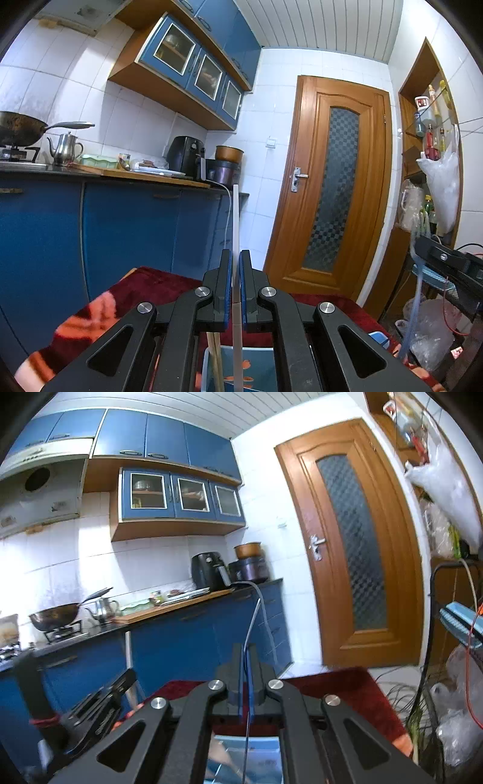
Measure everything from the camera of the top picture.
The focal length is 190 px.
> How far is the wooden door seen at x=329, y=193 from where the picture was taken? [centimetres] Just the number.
123.6
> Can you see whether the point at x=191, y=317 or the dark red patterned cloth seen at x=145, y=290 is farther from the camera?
dark red patterned cloth seen at x=145, y=290
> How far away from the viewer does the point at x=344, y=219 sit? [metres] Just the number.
1.208
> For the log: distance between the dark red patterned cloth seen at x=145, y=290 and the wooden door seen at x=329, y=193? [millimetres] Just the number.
1285
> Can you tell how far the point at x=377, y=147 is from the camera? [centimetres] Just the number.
108.5
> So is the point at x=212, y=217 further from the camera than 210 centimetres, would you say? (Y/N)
N
